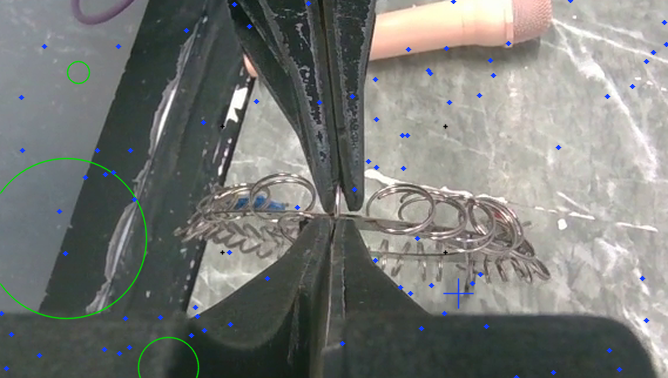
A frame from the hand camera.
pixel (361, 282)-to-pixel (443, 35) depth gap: 0.28 m
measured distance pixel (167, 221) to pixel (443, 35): 0.26 m
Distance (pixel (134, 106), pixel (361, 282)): 0.39 m
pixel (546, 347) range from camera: 0.03 m
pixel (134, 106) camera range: 0.44 m
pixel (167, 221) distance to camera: 0.41 m
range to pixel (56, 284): 0.41 m
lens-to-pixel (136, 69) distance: 0.45 m
